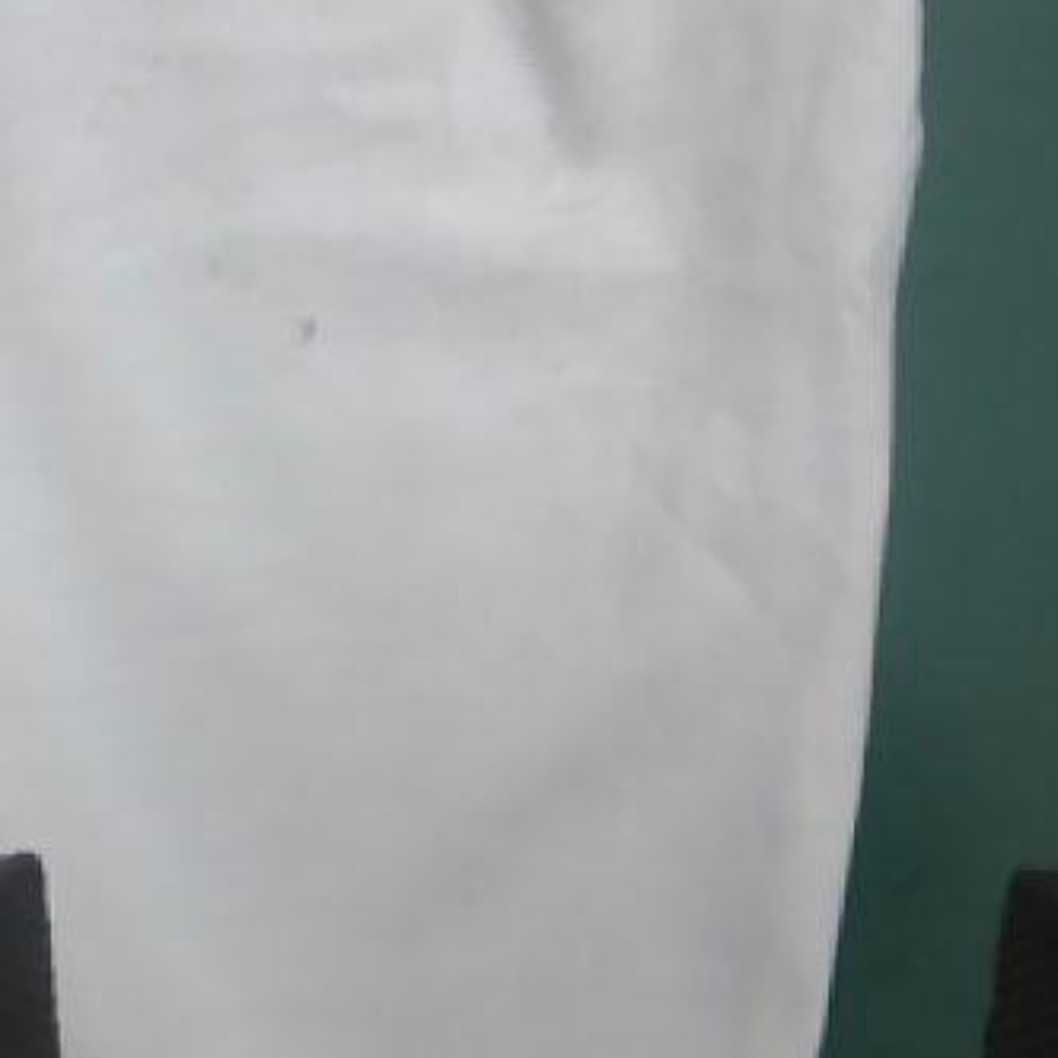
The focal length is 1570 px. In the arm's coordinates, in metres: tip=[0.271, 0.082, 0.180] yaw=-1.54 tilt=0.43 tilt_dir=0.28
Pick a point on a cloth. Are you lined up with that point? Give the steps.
Cloth: pixel (180, 380)
Spot straight below the gripper: (593, 827)
Error right in the image: about -0.059 m
Error up in the image: about 0.062 m
Image right, in the arm's axes = (cos(yaw), sin(yaw)) = (cos(-1.54), sin(-1.54)) = (0.031, -1.000)
Image up, in the arm's axes = (-sin(yaw), cos(yaw)) = (1.000, 0.031)
Move = error right * image right + error up * image up = -0.059 * (0.031, -1.000) + 0.062 * (1.000, 0.031) = (0.060, 0.061) m
Target = tip + move = (0.271, 0.082) + (0.060, 0.061) = (0.331, 0.143) m
Distance to move = sqrt(0.060^2 + 0.061^2) = 0.086 m
Lined up (within 0.02 m)? 0.086 >= 0.02, so no
